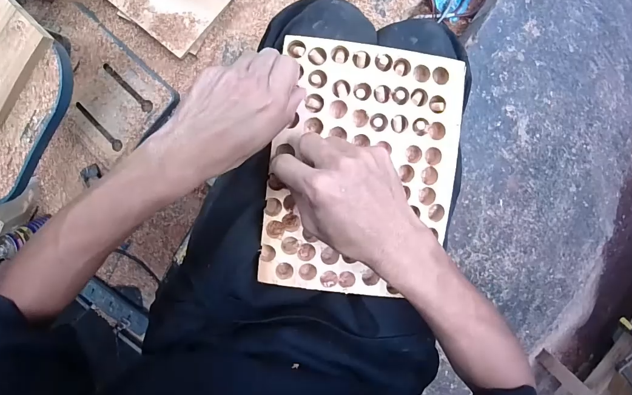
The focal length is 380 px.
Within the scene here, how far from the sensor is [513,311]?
888mm

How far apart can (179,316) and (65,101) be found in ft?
0.942

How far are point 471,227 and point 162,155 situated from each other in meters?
0.768

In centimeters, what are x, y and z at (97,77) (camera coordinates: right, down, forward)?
(-48.0, -26.1, 69.4)

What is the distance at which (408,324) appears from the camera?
1.244 feet

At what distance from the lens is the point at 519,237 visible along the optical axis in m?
0.853

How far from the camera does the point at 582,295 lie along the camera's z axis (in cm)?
89.4

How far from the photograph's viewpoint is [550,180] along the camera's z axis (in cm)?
84.3

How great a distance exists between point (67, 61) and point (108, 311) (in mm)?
665

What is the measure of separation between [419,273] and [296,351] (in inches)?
6.22

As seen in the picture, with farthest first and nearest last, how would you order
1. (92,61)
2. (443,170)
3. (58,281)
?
(92,61)
(443,170)
(58,281)

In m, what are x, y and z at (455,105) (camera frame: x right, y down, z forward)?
(0.133, -0.084, 0.327)

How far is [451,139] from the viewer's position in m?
0.331

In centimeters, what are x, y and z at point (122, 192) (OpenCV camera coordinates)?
(-14.6, -0.2, 25.6)

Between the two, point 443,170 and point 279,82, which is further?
point 443,170

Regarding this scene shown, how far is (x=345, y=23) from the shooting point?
1.107ft

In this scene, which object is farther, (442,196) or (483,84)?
(483,84)

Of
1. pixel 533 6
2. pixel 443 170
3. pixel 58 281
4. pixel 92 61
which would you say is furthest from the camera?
pixel 533 6

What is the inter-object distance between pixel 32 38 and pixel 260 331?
415 mm

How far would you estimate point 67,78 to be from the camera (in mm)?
356

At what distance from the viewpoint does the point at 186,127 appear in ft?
0.860

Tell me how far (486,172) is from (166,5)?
0.821 m
